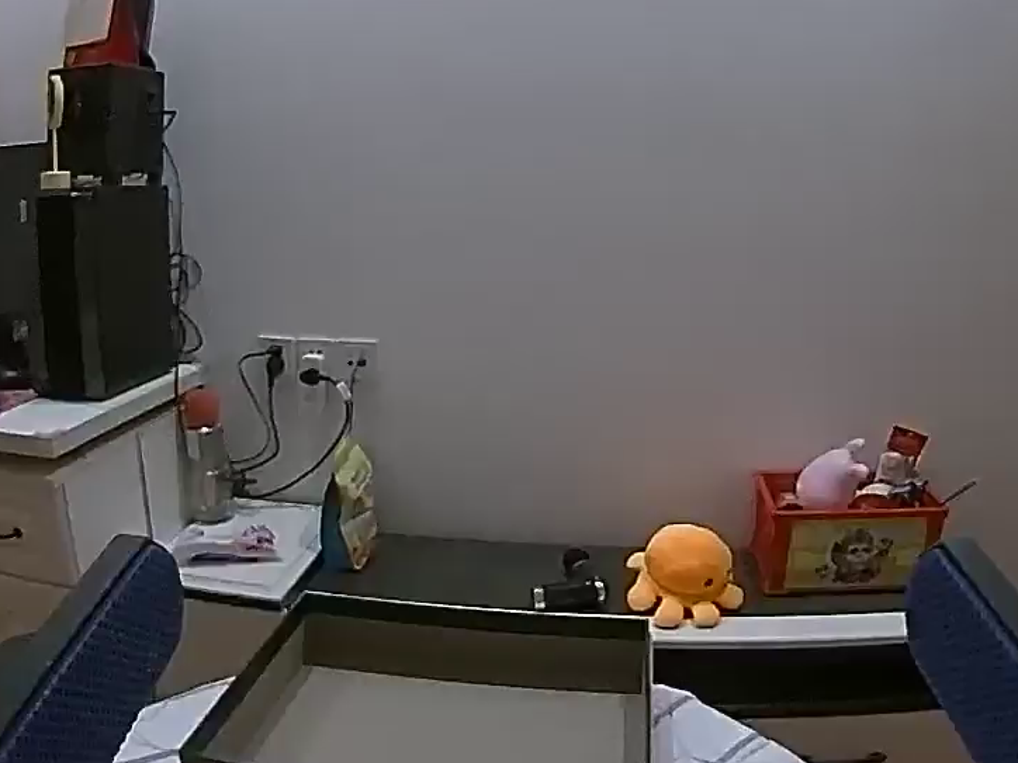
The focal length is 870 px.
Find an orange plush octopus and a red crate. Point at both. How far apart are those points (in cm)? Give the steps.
Orange plush octopus: at (684, 569), depth ≈ 131.3 cm
Red crate: at (809, 551), depth ≈ 137.4 cm
Difference in the image plane ≈ 22.7 cm
Depth difference = 137.4 − 131.3 = 6.1 cm
Total distance = √(difference in the image plane² + depth difference²) = √(22.7² + 6.1²) = 23.5 cm
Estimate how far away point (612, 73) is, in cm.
151.8
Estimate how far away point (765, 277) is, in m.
1.54
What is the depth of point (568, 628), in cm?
62.8
